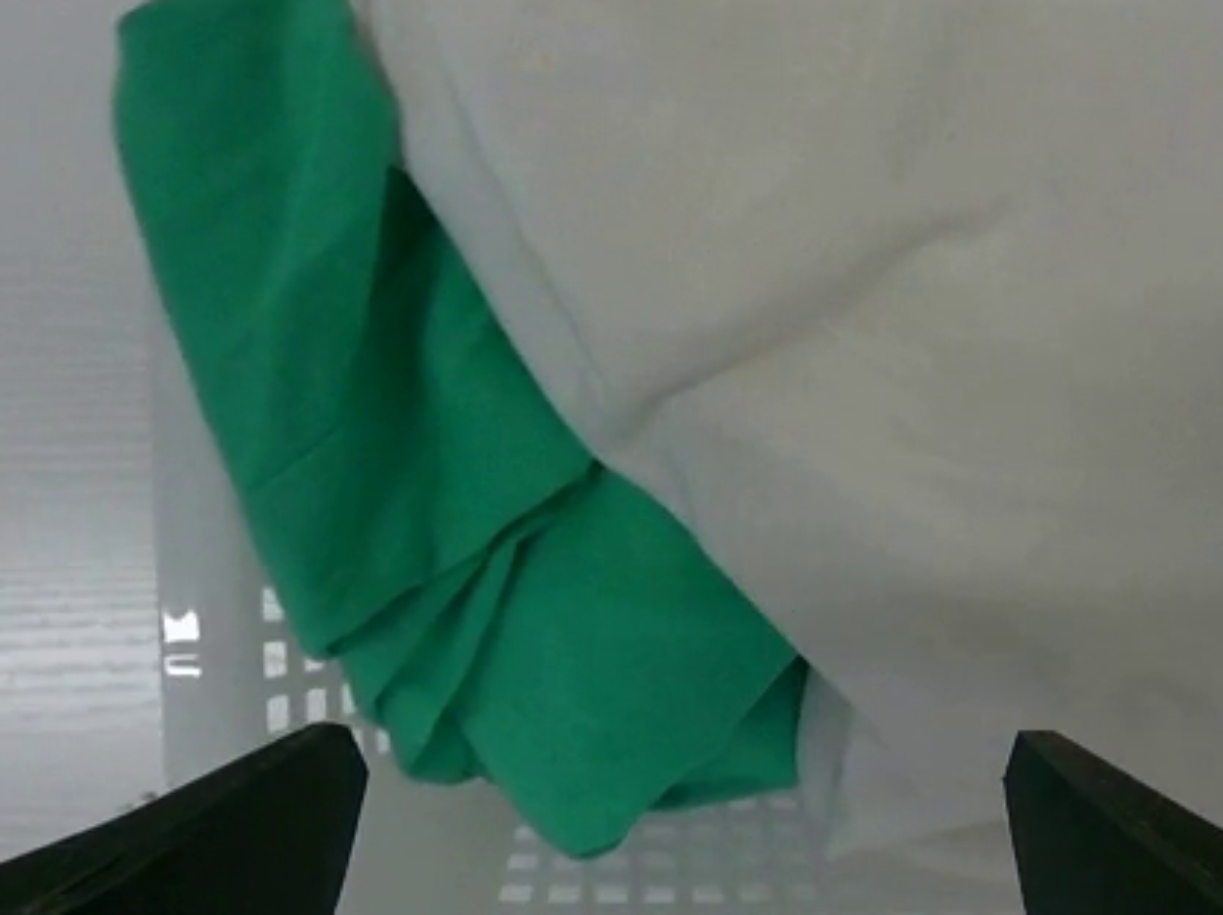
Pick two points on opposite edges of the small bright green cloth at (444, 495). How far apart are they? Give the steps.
Actual span ≈ 16.5 cm
Edge pixels: (122, 21), (656, 807)
Apparent span = √((656 - 122)² + (807 - 21)²) = 950 px
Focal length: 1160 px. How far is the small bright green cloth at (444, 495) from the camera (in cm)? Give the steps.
Depth = focal length · actual span / apparent span = 1160 · 16.5 / 950 = 20.1 cm
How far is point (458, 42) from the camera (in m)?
0.19
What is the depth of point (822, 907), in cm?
24.2
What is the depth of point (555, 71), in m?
0.19
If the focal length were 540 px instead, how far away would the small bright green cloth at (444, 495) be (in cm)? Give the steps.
Depth = focal length · actual span / apparent span = 540 · 16.5 / 950 = 9.4 cm
